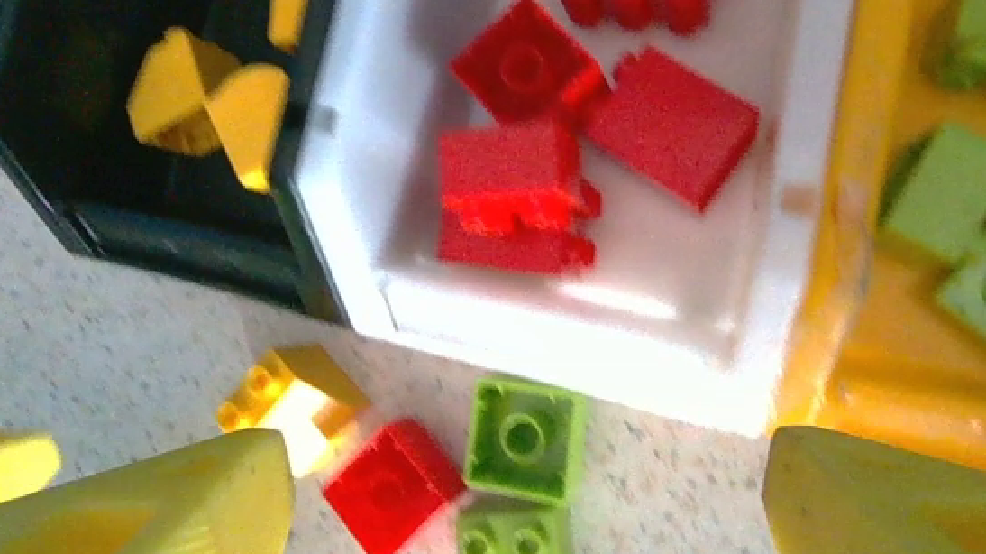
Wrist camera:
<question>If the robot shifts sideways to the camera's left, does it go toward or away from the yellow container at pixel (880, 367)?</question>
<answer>Away from</answer>
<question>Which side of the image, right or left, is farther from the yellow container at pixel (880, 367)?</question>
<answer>Left</answer>
